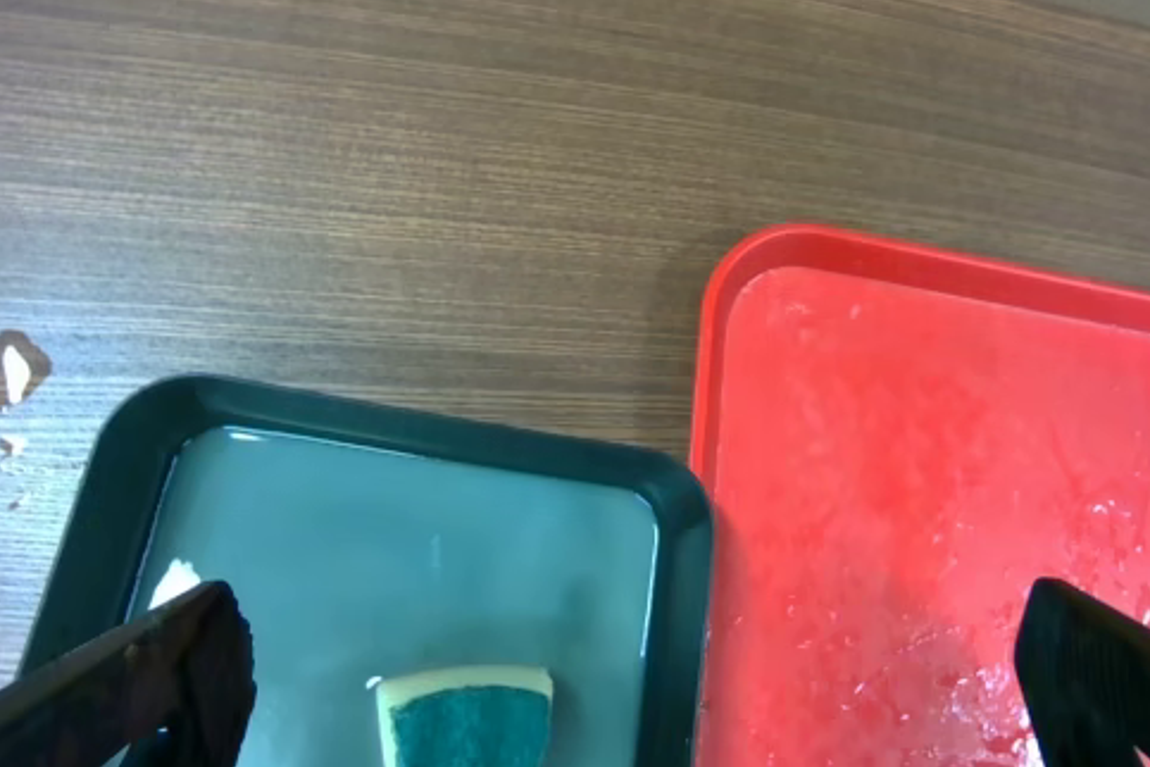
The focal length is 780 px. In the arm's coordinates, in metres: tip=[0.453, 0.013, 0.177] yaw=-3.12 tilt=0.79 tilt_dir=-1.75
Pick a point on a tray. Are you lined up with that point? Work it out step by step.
Tray: pixel (425, 541)
Where the gripper would land if lowered straight down: (523, 605)
Offset right in the image ≈ -0.036 m
Offset up in the image ≈ 0.020 m
Image right, in the arm's axes = (cos(yaw), sin(yaw)) = (cos(-3.12), sin(-3.12)) = (-1.000, -0.022)
Image up, in the arm's axes = (-sin(yaw), cos(yaw)) = (0.022, -1.000)
Move = offset right × image right + offset up × image up = -0.036 × (-1.000, -0.022) + 0.020 × (0.022, -1.000) = (0.036, -0.019) m
Goal = tip + move = (0.453, 0.013) + (0.036, -0.019) = (0.489, -0.006) m
Distance to move = √(0.036² + (-0.019)²) = 0.041 m
Lined up (within 0.02 m)? 0.041 ≥ 0.02, so no
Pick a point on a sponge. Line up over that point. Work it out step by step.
Sponge: pixel (467, 713)
Where the gripper would land if lowered straight down: (523, 605)
Offset right in the image ≈ -0.017 m
Offset up in the image ≈ -0.031 m
Image right, in the arm's axes = (cos(yaw), sin(yaw)) = (cos(-3.12), sin(-3.12)) = (-1.000, -0.022)
Image up, in the arm's axes = (-sin(yaw), cos(yaw)) = (0.022, -1.000)
Move = offset right × image right + offset up × image up = -0.017 × (-1.000, -0.022) + (-0.031) × (0.022, -1.000) = (0.016, 0.031) m
Goal = tip + move = (0.453, 0.013) + (0.016, 0.031) = (0.469, 0.044) m
Distance to move = √(0.016² + 0.031²) = 0.035 m
Lined up before the move (within 0.02 m)? 0.035 ≥ 0.02, so no
